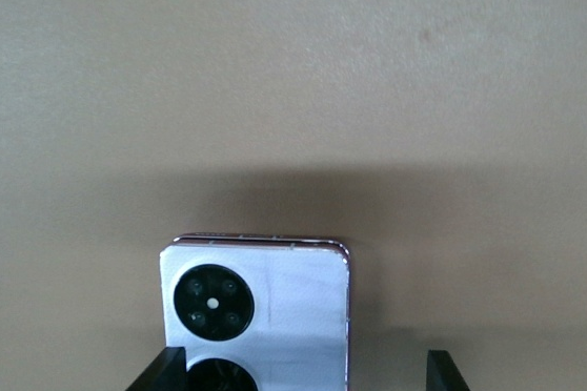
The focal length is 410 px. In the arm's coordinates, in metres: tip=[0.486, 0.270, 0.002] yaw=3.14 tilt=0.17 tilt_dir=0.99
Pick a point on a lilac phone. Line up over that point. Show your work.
Lilac phone: pixel (257, 342)
Going straight down, the gripper lands at: (308, 358)
Gap right in the picture ≈ -0.017 m
Gap up in the picture ≈ 0.014 m
Picture right, in the arm's axes = (cos(yaw), sin(yaw)) = (cos(3.14), sin(3.14)) = (-1.000, 0.002)
Picture up, in the arm's axes = (-sin(yaw), cos(yaw)) = (-0.002, -1.000)
Move = gap right × picture right + gap up × picture up = -0.017 × (-1.000, 0.002) + 0.014 × (-0.002, -1.000) = (0.017, -0.014) m
New position = tip + move = (0.486, 0.270) + (0.017, -0.014) = (0.503, 0.256) m
Distance to move = √(0.017² + (-0.014)²) = 0.022 m
Lined up already (within 0.02 m)? 0.022 ≥ 0.02, so no
